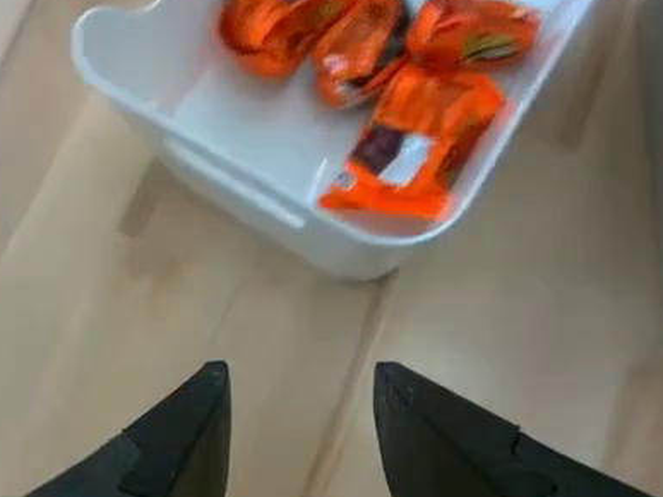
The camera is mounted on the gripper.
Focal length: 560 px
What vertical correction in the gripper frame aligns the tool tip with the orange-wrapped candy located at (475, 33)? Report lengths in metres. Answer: Up by 0.076 metres.
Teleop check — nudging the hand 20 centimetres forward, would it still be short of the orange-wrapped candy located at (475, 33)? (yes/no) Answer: no
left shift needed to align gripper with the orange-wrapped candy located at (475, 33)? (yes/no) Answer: no
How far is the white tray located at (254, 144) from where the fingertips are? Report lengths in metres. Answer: Roughly 0.163 metres.
